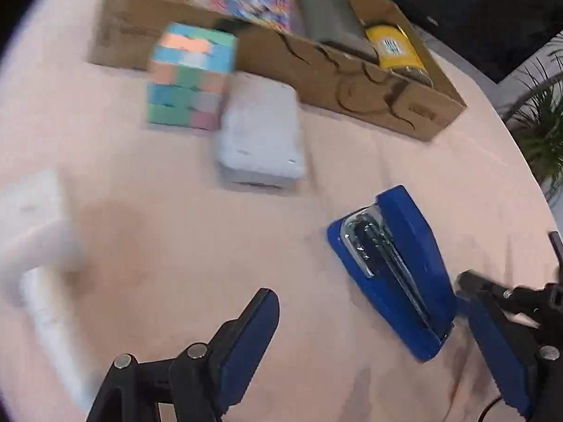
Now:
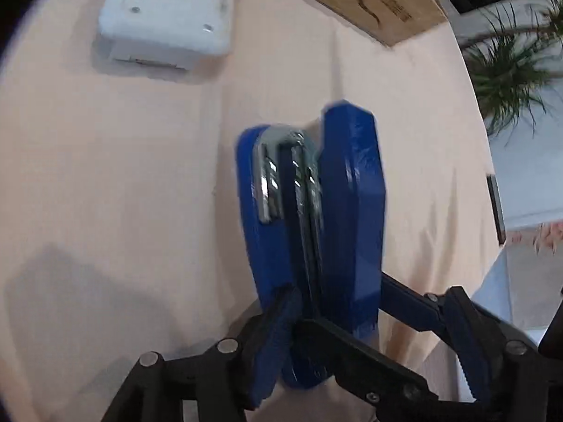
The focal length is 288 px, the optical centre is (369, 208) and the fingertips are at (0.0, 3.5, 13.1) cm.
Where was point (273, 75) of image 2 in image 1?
[341, 183]
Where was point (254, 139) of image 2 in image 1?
[340, 225]
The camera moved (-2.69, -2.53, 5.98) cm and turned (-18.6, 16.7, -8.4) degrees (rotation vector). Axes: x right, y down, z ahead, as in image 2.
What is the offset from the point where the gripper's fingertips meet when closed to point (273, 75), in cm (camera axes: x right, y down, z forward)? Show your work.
In image 1: (341, 183)
Lens distortion: too large to triangulate
Estimated depth ≈ 14.6 cm
Right of the camera ≈ -5.6 cm
Down from the camera ≈ -7.6 cm
Offset = (right, down, depth) − fingertips = (-5.6, -7.6, 14.6) − (0.0, 3.5, 13.1) = (-5.6, -11.1, 1.5) cm
Between the fingers? no
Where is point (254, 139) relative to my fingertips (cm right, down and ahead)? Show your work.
In image 1: (340, 225)
Lens distortion: too large to triangulate
Estimated depth ≈ 11.8 cm
Right of the camera ≈ -5.1 cm
Down from the camera ≈ -3.1 cm
Offset = (right, down, depth) − fingertips = (-5.1, -3.1, 11.8) − (0.0, 3.5, 13.1) = (-5.1, -6.6, -1.3) cm
Between the fingers? no
